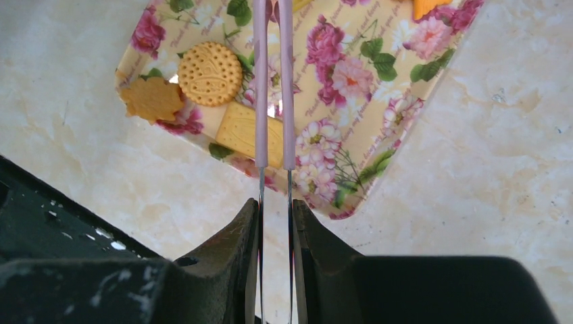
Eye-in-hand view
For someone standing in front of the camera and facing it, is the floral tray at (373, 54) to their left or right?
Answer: Left.
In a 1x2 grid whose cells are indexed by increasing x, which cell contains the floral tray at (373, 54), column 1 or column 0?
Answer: Column 1.
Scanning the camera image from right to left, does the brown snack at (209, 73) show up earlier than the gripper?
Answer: No.
